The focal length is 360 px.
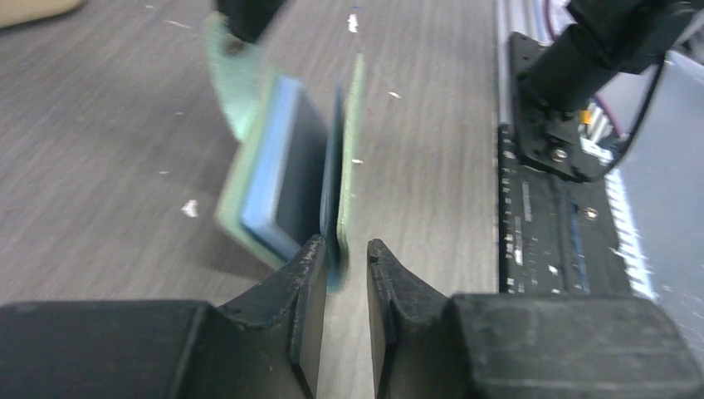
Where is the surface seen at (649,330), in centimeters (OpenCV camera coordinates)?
(2.7, 1.2, 3.2)

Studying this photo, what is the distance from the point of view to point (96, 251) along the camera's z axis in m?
0.168

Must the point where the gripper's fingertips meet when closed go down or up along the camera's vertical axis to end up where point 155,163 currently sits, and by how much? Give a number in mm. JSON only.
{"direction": "up", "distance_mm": 39}

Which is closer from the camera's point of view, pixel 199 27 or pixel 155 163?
pixel 155 163

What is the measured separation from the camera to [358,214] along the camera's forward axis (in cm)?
22.6

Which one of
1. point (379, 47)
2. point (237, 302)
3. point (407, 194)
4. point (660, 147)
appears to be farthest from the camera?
point (660, 147)

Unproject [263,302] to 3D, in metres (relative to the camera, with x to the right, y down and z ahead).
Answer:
(-0.019, 0.022, 0.079)

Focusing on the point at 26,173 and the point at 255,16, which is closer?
the point at 255,16

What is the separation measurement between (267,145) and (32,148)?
130 mm

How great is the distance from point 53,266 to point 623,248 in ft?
1.232

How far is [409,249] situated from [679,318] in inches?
8.66

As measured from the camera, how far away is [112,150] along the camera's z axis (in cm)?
19.6

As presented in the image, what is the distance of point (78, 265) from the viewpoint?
163 millimetres

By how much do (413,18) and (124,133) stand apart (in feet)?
0.975

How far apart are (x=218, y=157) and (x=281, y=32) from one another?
138 millimetres

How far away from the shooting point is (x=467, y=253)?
0.780 ft

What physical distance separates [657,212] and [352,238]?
0.305 m

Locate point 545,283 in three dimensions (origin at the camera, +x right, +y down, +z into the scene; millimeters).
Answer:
(133, 56, 245)

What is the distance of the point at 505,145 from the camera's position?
12.16 inches

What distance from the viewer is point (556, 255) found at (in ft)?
0.859

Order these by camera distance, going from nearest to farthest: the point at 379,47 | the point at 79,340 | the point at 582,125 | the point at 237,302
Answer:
the point at 79,340 < the point at 237,302 < the point at 379,47 < the point at 582,125

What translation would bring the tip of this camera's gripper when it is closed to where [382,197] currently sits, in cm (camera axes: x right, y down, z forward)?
(2.3, -2.1, 9.0)

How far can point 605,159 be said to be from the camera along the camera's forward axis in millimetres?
348

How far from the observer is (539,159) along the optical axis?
30.0 centimetres

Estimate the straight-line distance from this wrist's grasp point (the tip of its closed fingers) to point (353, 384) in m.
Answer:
0.076

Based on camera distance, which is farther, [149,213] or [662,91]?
[662,91]

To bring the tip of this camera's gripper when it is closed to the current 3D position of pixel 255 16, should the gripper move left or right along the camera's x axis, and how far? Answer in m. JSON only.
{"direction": "left", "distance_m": 0.029}
